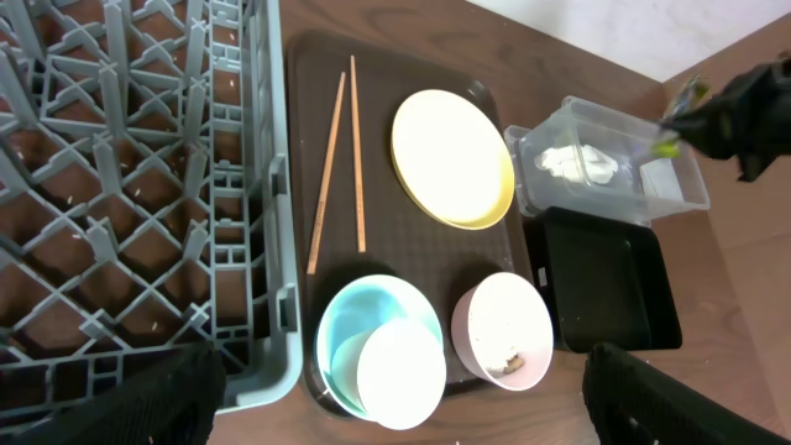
Operator: Would the centre of the photo get closer to the grey dish rack seen at (150, 260) if the grey dish rack seen at (150, 260) were nudged slightly rightward?
Robot: Yes.
Operator: After exchanging the two side halves of this picture, would the right half contain the part of the grey dish rack seen at (150, 260)?
Robot: Yes.
